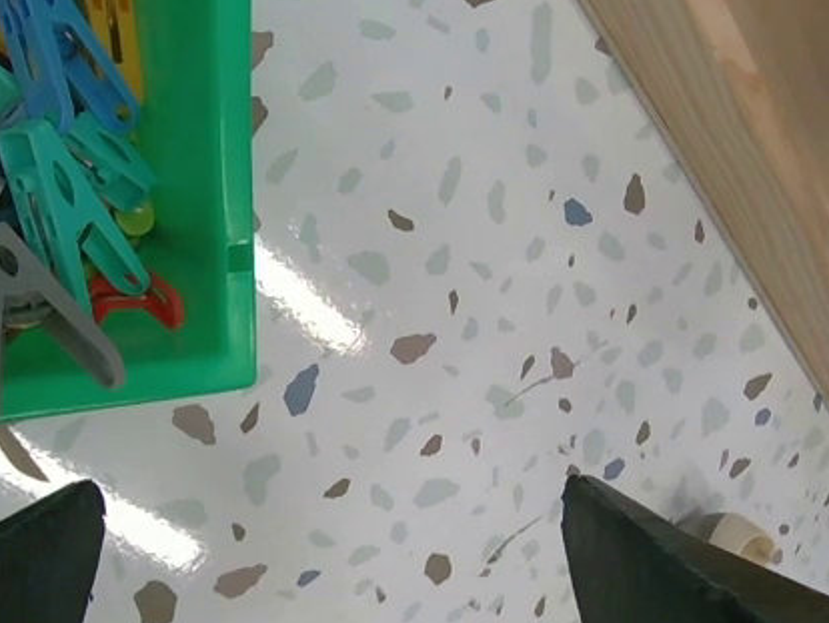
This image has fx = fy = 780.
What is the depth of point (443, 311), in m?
0.335
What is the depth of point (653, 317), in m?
0.409
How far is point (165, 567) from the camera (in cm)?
29.8
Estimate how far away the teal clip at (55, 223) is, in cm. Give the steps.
True span ≈ 2.1 cm
Opposite edges: (26, 242), (97, 197)
Span in the image = √((97 - 26)² + (242 - 197)²) = 84 px
Distance = focal length · true span / span in the image = 780 · 2.1 / 84 = 19.5 cm
